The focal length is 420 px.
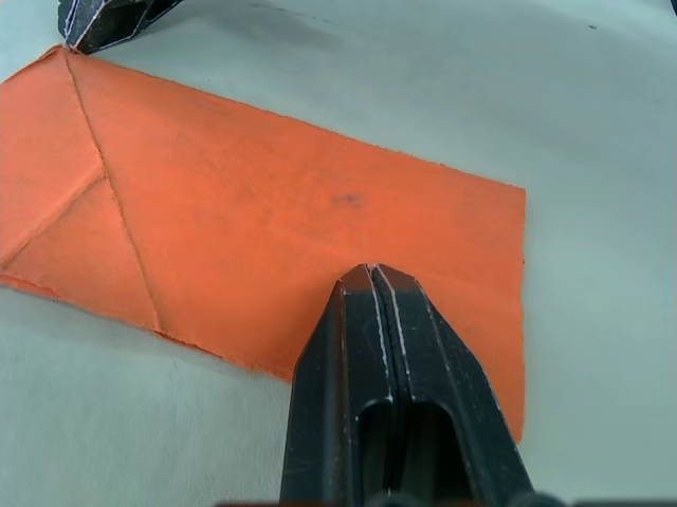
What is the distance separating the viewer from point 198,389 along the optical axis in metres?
0.090

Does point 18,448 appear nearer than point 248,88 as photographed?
Yes

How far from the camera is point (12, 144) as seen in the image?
0.356ft

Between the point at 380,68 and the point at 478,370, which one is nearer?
the point at 478,370

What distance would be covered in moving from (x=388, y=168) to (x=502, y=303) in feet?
0.173

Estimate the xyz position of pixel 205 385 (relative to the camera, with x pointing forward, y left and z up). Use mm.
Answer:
(91, 29, -29)

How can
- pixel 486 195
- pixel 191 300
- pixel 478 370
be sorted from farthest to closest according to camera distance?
pixel 486 195, pixel 191 300, pixel 478 370

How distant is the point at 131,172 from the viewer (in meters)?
0.108

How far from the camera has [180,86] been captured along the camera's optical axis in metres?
0.136

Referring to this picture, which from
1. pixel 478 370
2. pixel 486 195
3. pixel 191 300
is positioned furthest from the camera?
pixel 486 195

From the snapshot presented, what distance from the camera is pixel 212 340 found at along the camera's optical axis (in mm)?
92

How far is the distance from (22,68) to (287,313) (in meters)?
0.120

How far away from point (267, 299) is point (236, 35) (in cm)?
11.6

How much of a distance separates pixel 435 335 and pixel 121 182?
0.286 feet

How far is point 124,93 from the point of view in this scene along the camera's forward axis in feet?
0.416

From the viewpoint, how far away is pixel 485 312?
102mm

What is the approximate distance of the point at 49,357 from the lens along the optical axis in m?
0.089

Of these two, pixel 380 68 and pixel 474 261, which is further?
pixel 380 68

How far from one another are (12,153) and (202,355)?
0.074 metres

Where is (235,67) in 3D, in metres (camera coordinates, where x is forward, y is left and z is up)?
(0.151, 0.038, 0.068)

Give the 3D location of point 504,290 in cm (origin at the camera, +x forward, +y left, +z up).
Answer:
(10.9, -4.3, -1.0)

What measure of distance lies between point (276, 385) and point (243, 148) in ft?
0.221

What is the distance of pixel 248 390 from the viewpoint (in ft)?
0.302
